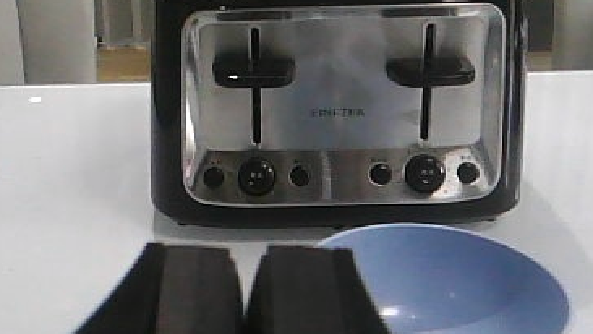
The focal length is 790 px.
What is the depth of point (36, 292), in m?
0.503
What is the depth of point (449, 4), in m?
0.516
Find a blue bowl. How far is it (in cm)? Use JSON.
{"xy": [469, 313], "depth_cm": 43.9}
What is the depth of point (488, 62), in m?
0.527
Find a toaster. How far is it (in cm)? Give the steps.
Position in the image: (339, 86)
Edges: (151, 89), (523, 82)
Span in the image = sqrt((523 - 151)^2 + (89 - 82)^2) = 372 px
True span: about 25.1 cm
Depth = focal length * true span / span in the image = 790 * 25.1 / 372 = 53.3 cm
